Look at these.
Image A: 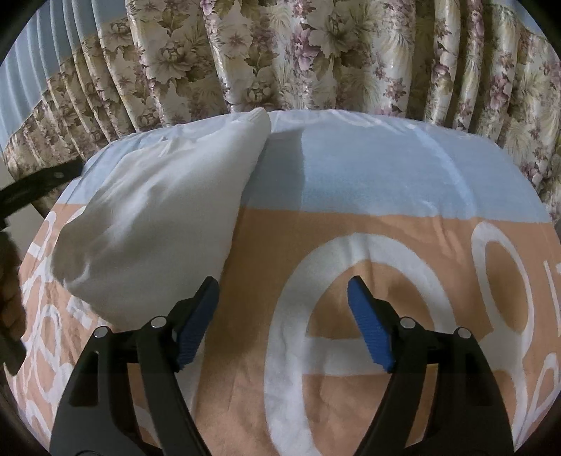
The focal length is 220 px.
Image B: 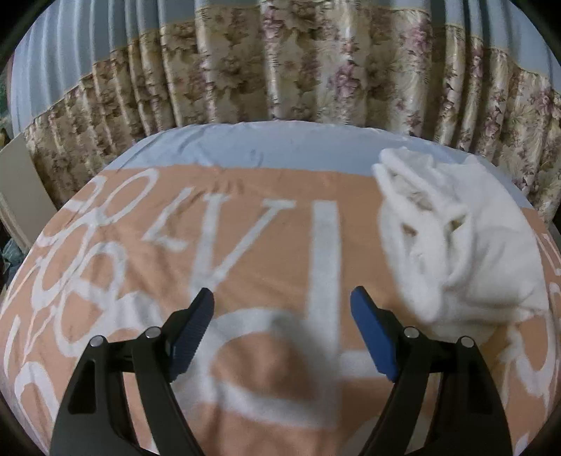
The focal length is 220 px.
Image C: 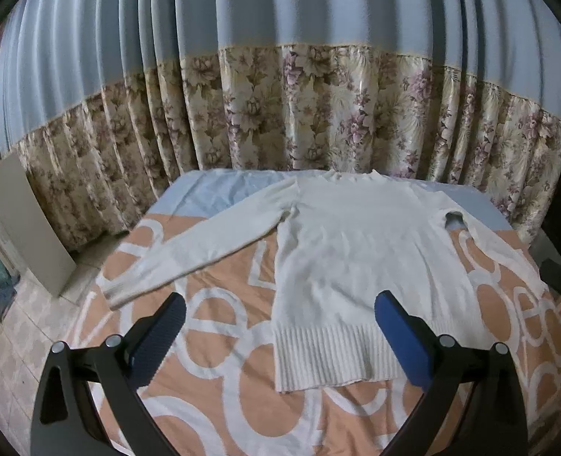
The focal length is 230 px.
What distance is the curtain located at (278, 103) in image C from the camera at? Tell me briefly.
Somewhere near 78.0 cm.
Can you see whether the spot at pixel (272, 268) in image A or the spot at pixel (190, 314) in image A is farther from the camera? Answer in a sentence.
The farther one is the spot at pixel (272, 268) in image A.
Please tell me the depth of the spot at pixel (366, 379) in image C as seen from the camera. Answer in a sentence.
It's roughly 22.2 cm from the lens.
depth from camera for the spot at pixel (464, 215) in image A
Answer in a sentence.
I'd say 17.8 cm.
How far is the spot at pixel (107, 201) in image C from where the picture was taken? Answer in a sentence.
It's about 114.9 cm away.
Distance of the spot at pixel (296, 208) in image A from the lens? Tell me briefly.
Maybe 21.2 cm.
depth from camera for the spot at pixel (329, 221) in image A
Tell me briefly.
Roughly 19.9 cm.
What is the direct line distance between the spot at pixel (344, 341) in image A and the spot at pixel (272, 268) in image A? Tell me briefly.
Around 8.1 cm, point to point.
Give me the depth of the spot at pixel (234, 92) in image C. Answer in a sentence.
It's about 65.3 cm away.
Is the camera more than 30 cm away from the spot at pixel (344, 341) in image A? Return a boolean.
false
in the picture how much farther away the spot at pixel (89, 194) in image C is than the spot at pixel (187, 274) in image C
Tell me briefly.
69.5 cm behind.
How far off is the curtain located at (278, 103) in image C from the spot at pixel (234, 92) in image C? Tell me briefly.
About 19.4 cm, straight-line.
